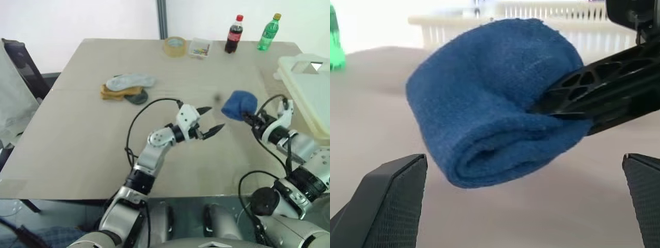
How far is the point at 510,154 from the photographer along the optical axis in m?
0.16

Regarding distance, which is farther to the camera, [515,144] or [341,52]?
[341,52]

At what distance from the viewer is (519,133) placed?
0.517 feet

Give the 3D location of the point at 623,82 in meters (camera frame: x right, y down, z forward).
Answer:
(0.060, -0.019, 0.158)

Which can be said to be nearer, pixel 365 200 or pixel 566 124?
pixel 365 200

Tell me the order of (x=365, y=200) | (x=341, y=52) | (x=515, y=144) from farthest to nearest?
(x=341, y=52)
(x=515, y=144)
(x=365, y=200)

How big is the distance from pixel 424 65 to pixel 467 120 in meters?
0.05

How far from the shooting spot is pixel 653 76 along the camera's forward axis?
157 mm

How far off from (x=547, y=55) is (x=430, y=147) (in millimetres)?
75

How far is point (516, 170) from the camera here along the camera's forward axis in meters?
0.16

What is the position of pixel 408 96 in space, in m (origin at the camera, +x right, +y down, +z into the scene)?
(-0.050, -0.016, 0.196)

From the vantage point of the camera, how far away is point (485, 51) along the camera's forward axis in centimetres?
18.2

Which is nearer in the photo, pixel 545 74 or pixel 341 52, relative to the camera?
pixel 545 74

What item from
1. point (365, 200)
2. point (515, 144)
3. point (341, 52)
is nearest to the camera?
point (365, 200)

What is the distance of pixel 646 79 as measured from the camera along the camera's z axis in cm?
15.7

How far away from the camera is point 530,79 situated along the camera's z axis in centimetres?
17.1

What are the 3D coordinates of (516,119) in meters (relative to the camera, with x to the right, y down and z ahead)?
(0.010, -0.002, 0.154)

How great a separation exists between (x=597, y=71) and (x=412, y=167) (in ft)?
0.36

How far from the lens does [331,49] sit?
608 millimetres

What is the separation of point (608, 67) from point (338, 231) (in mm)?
141

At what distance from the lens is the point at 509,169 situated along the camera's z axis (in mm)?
161

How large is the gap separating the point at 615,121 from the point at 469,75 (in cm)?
7.9

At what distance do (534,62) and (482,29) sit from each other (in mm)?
38
